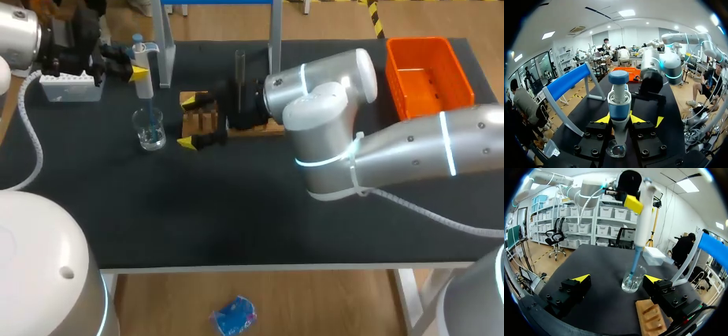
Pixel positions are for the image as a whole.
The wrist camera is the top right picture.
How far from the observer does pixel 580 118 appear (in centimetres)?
37.7

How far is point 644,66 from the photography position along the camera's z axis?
0.952 feet

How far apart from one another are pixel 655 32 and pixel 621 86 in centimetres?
567.7

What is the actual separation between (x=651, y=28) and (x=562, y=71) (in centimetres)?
630.8

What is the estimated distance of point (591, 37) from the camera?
4.967 metres

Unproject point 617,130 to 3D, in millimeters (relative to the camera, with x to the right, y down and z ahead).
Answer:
(-4, 65, 101)

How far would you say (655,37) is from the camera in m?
3.774

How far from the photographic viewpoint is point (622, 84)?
7.0cm

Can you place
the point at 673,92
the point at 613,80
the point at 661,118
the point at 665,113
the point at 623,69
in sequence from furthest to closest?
the point at 673,92
the point at 623,69
the point at 665,113
the point at 661,118
the point at 613,80

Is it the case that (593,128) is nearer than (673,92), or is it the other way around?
(593,128)

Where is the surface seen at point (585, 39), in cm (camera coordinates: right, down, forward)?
(-272.4, -383.2, 452.1)

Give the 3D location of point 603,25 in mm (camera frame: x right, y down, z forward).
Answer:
(-859, -3408, 2904)

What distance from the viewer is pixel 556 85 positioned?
219mm

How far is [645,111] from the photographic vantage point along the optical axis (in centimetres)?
38.8

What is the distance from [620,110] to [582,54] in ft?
17.169

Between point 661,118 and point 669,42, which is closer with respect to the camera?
point 661,118

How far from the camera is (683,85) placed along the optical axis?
180.9cm

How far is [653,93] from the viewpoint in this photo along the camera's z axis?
0.775 ft

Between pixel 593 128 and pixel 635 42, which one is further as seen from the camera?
pixel 635 42

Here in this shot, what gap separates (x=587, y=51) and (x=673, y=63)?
299.7cm

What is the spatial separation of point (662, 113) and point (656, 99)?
51 millimetres

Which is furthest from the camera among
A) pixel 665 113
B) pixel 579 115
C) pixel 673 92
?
pixel 673 92

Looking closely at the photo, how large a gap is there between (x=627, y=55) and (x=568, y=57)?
145.86 inches
